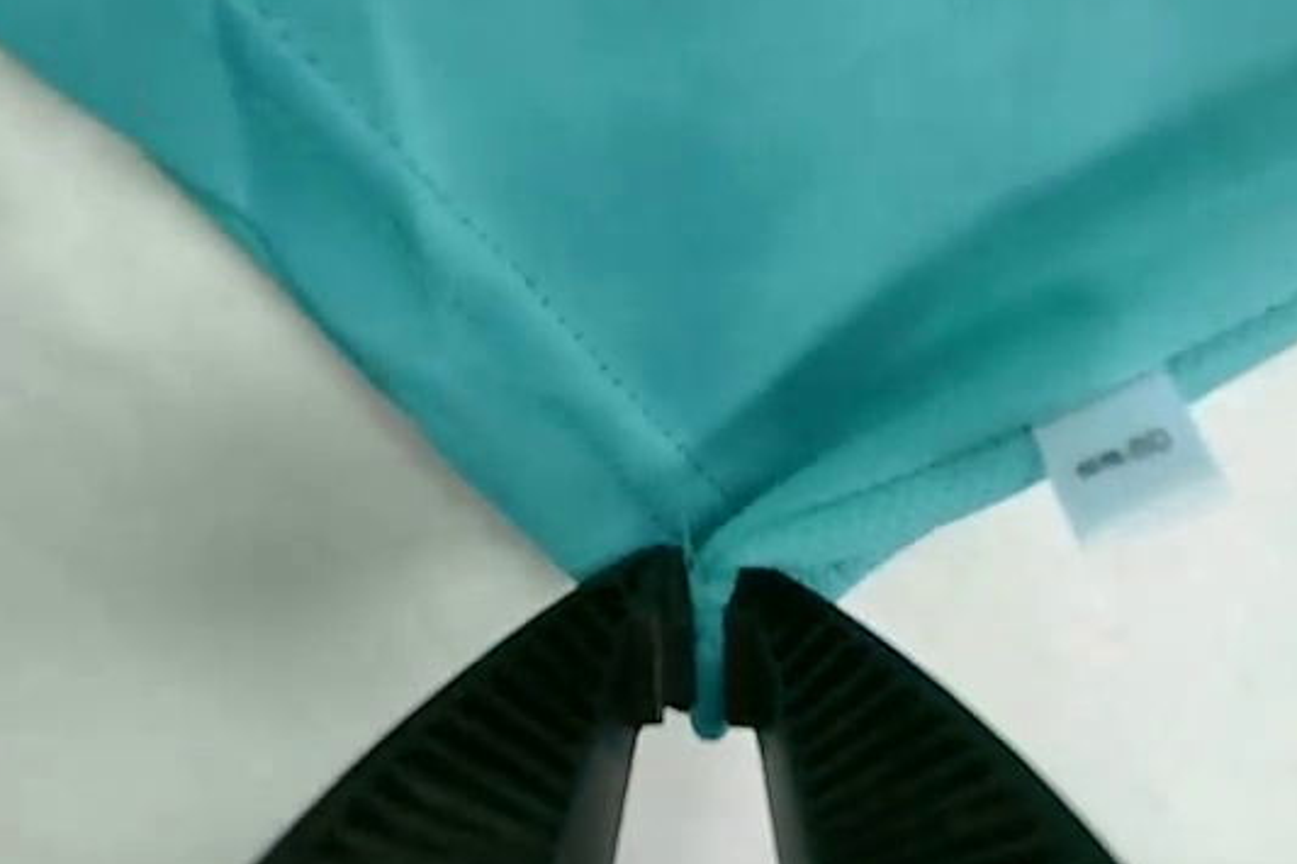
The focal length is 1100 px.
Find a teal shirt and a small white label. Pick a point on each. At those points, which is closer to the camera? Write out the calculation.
Teal shirt: pixel (787, 161), depth ≈ 11.4 cm
Small white label: pixel (1125, 466), depth ≈ 13.5 cm
Compare the depths: 11.4 < 13.5
Closer: teal shirt
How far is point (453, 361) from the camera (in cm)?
11.9
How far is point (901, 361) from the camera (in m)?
0.125
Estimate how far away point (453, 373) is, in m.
0.119
